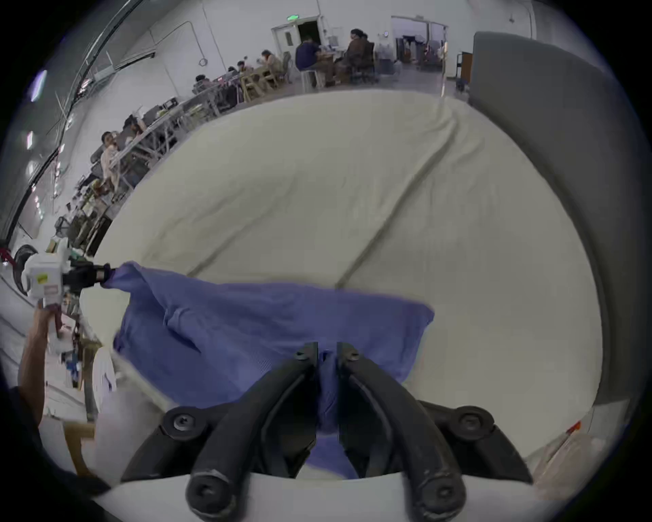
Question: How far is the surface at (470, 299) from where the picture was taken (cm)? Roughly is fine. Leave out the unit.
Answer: 22

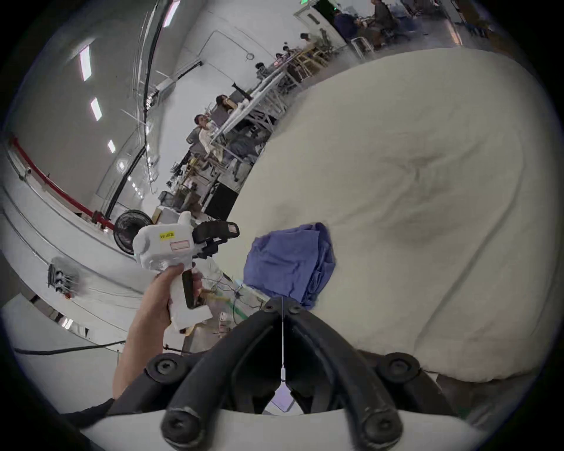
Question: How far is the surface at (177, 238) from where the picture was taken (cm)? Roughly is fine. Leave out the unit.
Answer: 27

